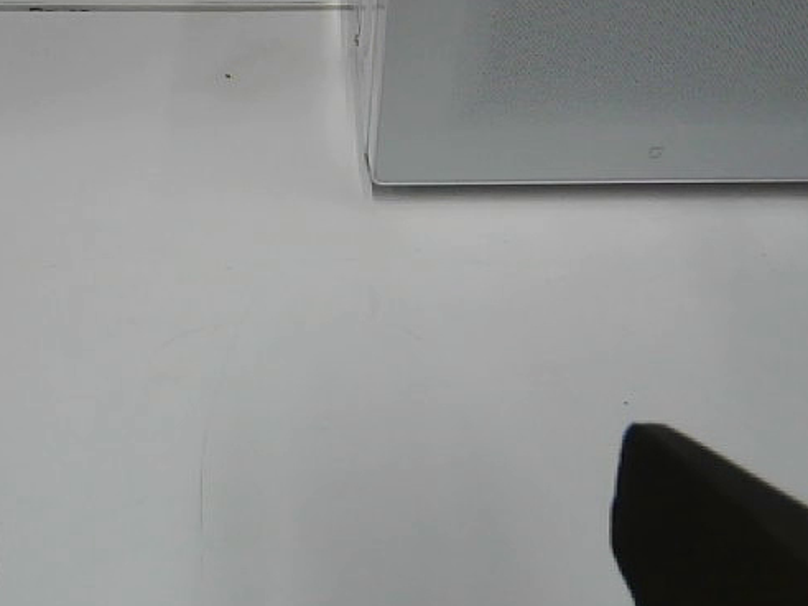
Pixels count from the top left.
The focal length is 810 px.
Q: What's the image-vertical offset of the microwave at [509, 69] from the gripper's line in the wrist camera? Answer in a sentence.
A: The gripper-frame vertical offset from the gripper line to the microwave comes out to 3.8 cm up.
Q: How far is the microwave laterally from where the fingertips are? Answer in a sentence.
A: Taken left-right from the claw, the microwave is located 12.3 cm right.
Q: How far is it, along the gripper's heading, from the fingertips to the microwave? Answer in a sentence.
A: Projected onto the approach axis, the distance from the fingertips to the microwave comes to 38.1 cm.
